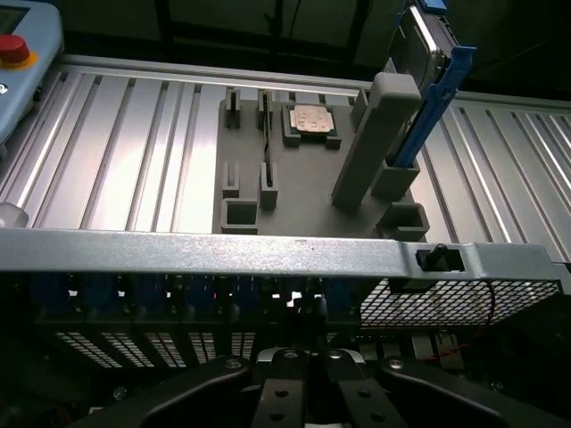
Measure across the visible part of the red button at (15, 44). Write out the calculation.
True span ~ 2.9 cm
Edge pixels: (15, 35), (15, 63)
Span in pixels = 63 - 35 = 28 px
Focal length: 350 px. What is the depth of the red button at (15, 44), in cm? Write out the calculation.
Distance from the camera = focal length * true span / span in pixels = 350 * 2.9 / 28 = 36.2 cm
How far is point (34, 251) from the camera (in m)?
0.121
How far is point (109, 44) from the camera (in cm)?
153.5
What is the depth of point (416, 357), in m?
0.241
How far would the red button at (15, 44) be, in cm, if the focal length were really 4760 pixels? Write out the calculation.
Distance from the camera = focal length * true span / span in pixels = 4760 * 2.9 / 28 = 493.0 cm
